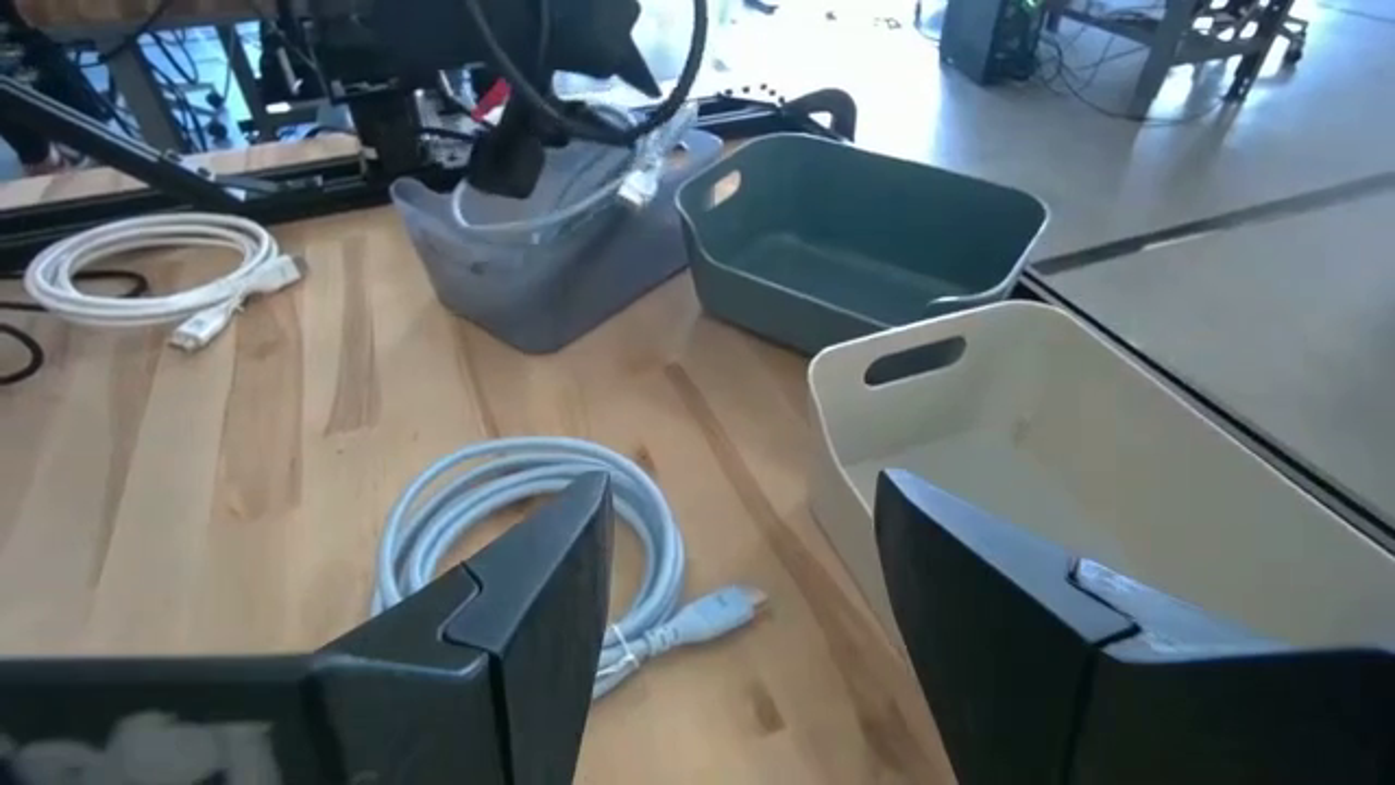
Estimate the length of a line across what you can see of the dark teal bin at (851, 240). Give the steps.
Real size ≈ 20.0 cm
Edge pixels: (681, 211), (1006, 294)
Apparent size = sqrt((1006 - 681)^2 + (294 - 211)^2) = 335 px
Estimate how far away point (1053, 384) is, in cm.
34.8
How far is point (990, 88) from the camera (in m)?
3.333
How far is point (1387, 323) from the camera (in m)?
1.935
